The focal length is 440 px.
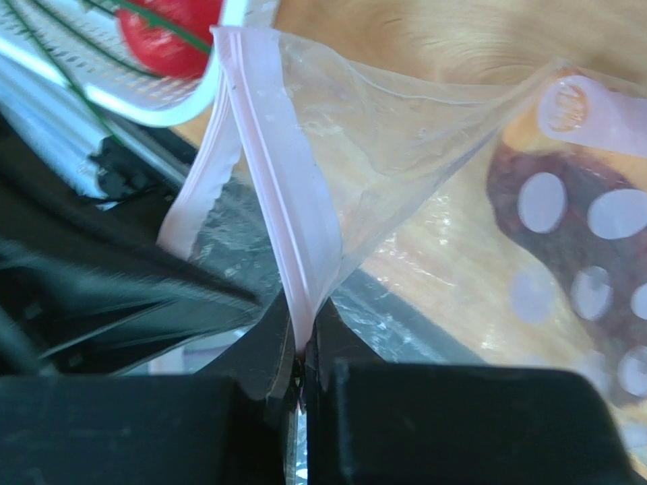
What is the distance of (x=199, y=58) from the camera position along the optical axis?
281 mm

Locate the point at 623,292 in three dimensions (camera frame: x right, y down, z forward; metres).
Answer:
(0.184, 0.030, 0.274)

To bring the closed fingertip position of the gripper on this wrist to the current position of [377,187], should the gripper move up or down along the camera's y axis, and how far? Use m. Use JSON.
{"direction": "up", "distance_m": 0.045}

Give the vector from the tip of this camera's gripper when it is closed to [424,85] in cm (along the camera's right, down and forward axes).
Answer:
(7.3, -11.8, 13.2)

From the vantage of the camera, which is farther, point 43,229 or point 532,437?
point 43,229

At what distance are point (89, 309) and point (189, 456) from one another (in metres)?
0.146

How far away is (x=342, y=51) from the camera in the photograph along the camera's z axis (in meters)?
0.296

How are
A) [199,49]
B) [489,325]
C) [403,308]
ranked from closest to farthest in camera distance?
[199,49] → [489,325] → [403,308]

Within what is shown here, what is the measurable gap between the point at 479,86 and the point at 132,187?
33.3 centimetres

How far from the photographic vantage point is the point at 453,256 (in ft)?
1.070

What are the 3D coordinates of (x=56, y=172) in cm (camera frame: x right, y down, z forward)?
(-9.3, -2.4, 14.5)

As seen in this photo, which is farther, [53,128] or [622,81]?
[53,128]

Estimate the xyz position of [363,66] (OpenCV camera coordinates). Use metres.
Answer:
(0.027, -0.118, 0.292)

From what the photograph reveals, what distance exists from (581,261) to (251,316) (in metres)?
0.221

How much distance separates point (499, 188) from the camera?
0.948ft

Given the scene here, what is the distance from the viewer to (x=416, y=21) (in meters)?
0.269

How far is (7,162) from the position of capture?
127mm

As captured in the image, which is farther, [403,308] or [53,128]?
[53,128]

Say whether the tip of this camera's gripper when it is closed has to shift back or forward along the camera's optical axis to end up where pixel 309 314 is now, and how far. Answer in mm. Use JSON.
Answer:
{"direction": "back", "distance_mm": 40}

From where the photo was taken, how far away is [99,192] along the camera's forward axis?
446 millimetres

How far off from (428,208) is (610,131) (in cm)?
11.7

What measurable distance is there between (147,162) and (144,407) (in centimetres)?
42.5

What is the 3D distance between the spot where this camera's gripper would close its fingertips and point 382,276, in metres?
0.221

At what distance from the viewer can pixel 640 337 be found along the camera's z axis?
0.278m

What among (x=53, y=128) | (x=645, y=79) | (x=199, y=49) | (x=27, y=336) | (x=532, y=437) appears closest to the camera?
(x=532, y=437)

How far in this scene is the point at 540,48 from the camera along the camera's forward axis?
0.248 metres

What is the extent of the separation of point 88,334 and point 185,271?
0.041 metres
